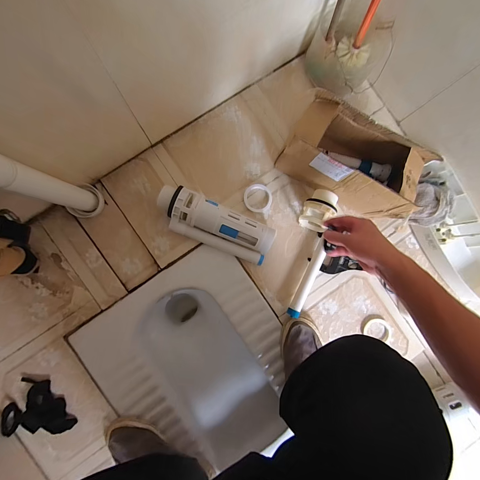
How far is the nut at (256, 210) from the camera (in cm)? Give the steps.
Edges: (257, 183), (257, 213)
Real size ≈ 7.6 cm
Size in the image = 213 - 183 = 30 px
Focal length ≈ 250 px
Depth = focal length · real size / size in the image = 250 · 7.6 / 30 = 63.3 cm
